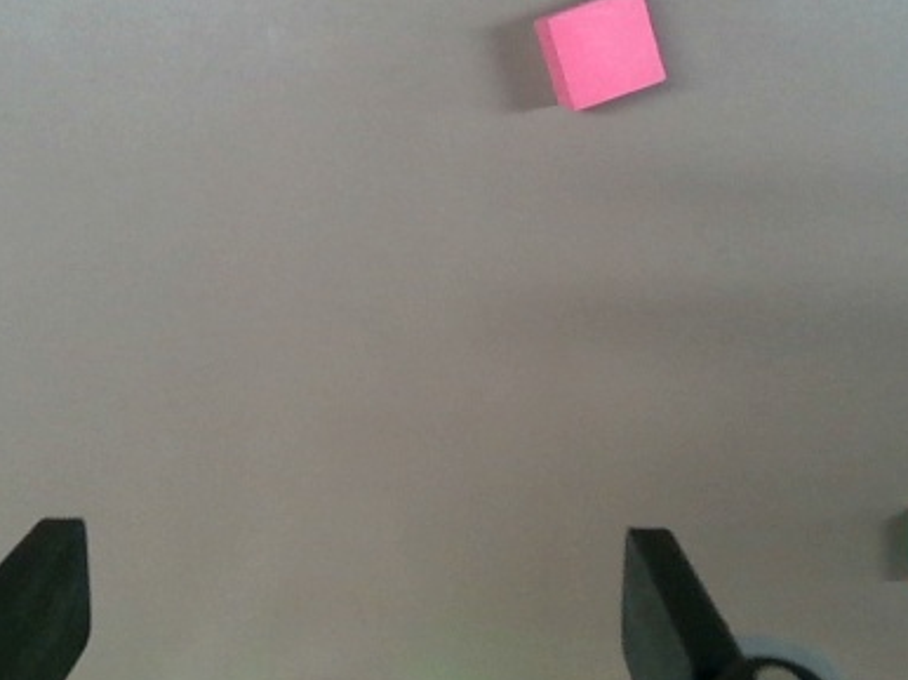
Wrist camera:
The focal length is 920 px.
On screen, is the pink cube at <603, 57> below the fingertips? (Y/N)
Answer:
N.
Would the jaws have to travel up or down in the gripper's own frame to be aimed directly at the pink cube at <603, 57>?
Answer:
Up.
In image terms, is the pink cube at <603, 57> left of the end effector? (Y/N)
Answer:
N.
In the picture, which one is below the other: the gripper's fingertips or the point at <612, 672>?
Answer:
The point at <612, 672>.
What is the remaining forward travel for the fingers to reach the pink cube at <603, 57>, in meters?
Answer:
~0.406 meters.
